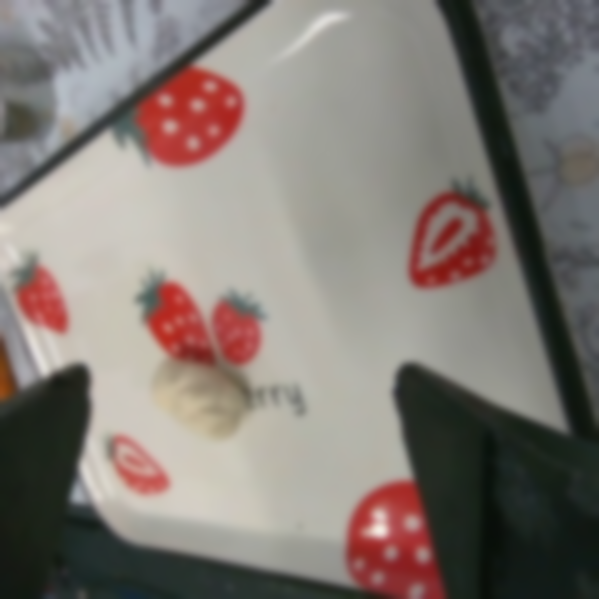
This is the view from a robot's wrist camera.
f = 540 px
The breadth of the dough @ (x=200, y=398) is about 37 mm.
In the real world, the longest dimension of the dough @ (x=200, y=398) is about 55 mm.
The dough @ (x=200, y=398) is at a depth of 275 mm.
